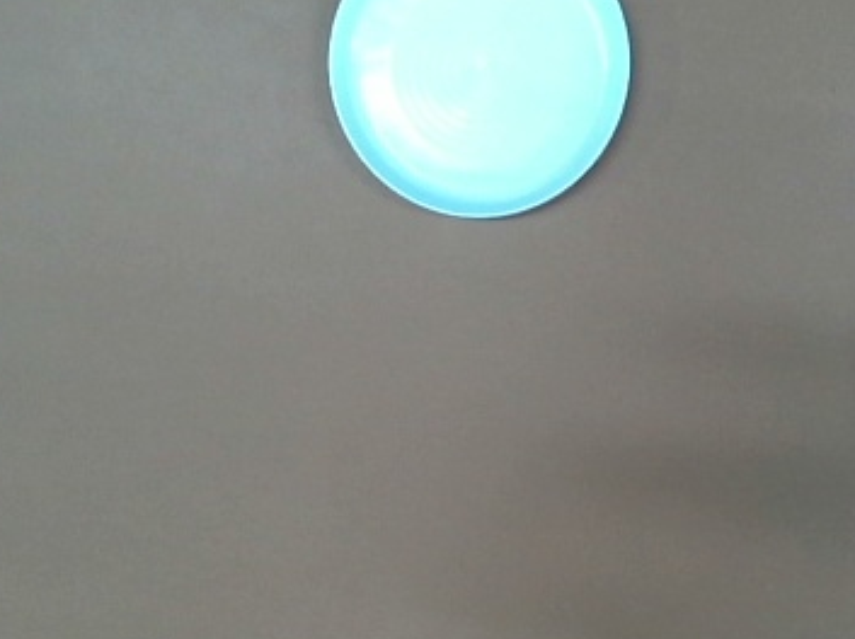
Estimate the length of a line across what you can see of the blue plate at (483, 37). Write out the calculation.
Actual size ≈ 18.5 cm
Edge pixels: (330, 62), (628, 62)
Apparent size = 628 - 330 = 298 px
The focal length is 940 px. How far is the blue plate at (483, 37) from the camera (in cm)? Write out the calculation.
Depth = focal length * actual size / apparent size = 940 * 18.5 / 298 = 58.4 cm
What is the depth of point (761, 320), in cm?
61.6
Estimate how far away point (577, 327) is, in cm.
62.0
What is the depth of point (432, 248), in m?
0.61
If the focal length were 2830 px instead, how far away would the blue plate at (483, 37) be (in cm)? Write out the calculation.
Depth = focal length * actual size / apparent size = 2830 * 18.5 / 298 = 175.7 cm
